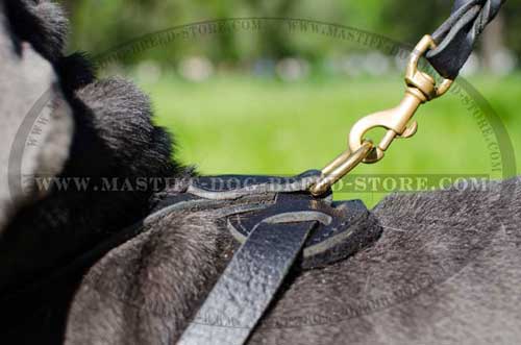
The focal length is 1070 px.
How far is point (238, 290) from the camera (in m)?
0.571
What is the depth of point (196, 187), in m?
0.640
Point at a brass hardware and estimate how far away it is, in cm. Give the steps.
Location: (386, 120)
Edges: (317, 195), (433, 41)
Apparent span = sqrt((433 - 317)^2 + (195 - 41)^2) = 193 px
Real span ≈ 11.8 cm
Depth = focal length * real span / apparent span = 1070 * 11.8 / 193 = 65.4 cm
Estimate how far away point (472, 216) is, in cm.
64.9
